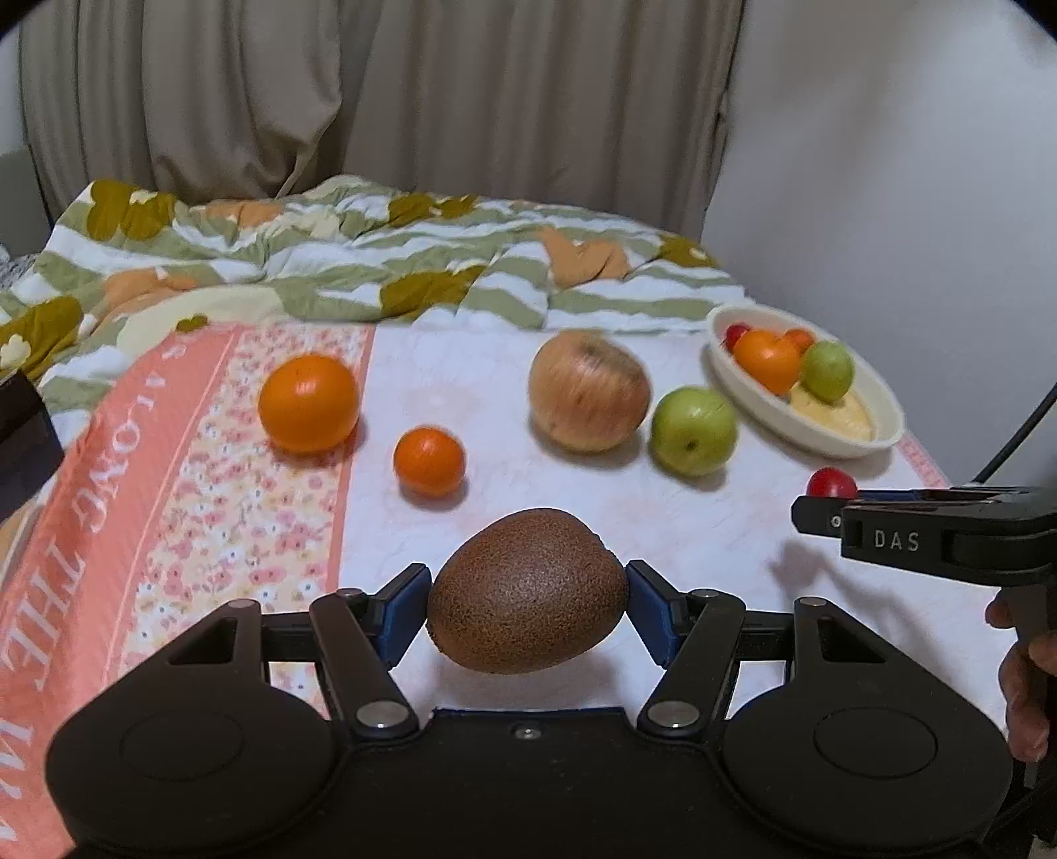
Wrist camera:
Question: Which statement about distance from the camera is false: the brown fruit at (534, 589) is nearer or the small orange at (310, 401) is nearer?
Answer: the small orange is nearer

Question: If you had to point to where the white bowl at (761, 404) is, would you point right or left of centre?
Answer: right

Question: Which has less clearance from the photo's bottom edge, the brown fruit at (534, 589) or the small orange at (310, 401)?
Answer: the brown fruit

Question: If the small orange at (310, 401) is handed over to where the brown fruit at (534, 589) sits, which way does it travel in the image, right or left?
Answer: right

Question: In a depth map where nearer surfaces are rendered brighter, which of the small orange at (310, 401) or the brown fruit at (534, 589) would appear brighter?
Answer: the brown fruit

